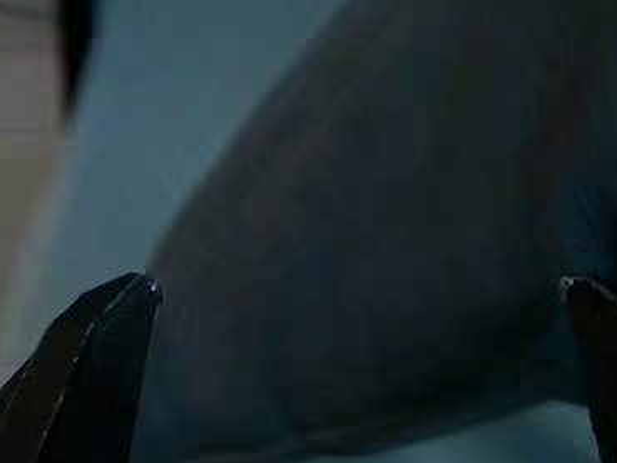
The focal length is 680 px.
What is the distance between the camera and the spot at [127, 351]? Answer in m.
0.096

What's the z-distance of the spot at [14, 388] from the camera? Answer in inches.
3.1

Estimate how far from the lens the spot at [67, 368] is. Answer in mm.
80

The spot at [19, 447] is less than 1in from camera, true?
No.

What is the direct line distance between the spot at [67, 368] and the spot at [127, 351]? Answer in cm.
1.7

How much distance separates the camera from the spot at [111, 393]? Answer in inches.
3.5

